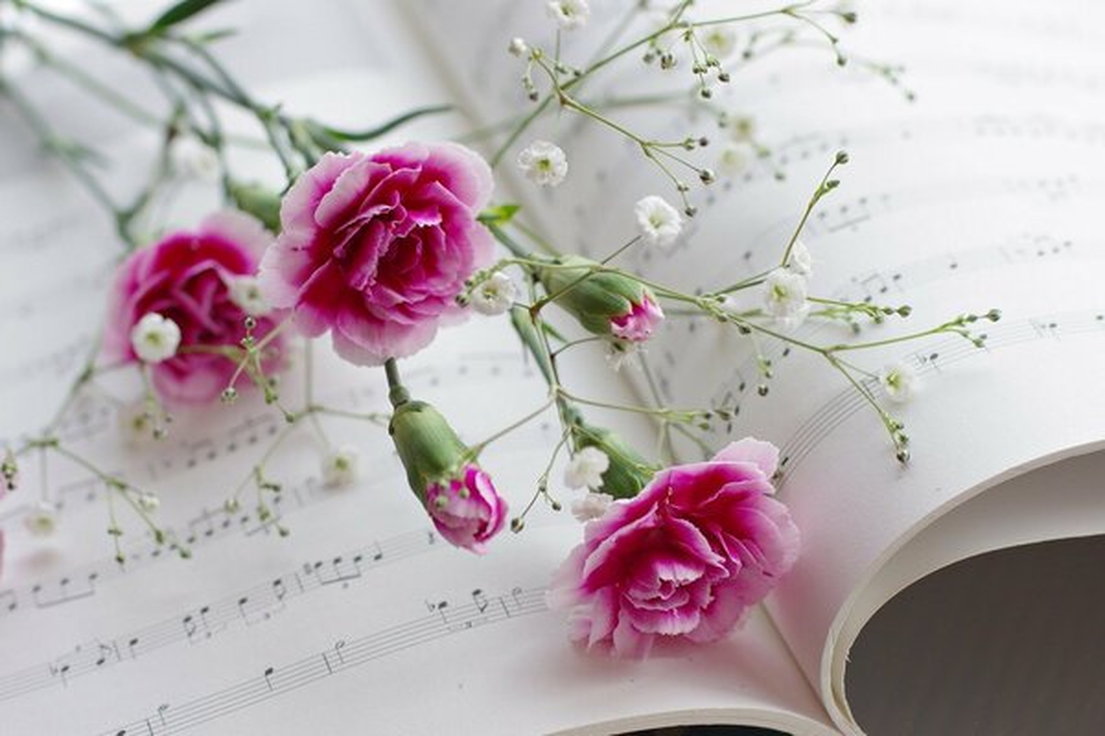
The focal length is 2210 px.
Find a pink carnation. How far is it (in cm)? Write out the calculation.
Pixel: (680, 554)
Edges: (571, 626), (772, 492)
Size in the image = √((772 − 571)² + (626 − 492)²) = 242 px
Physical size ≈ 4.3 cm
Distance from the camera = focal length × physical size ÷ size in the image = 2210 × 4.3 ÷ 242 = 39.3 cm
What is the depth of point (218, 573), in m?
0.434
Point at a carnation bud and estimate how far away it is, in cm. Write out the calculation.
Pixel: (446, 477)
Edges: (400, 402), (485, 543)
Size in the image = √((485 − 400)² + (543 − 402)²) = 165 px
Physical size ≈ 2.9 cm
Distance from the camera = focal length × physical size ÷ size in the image = 2210 × 2.9 ÷ 165 = 38.8 cm
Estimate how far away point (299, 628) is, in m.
0.416
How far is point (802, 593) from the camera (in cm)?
40.3
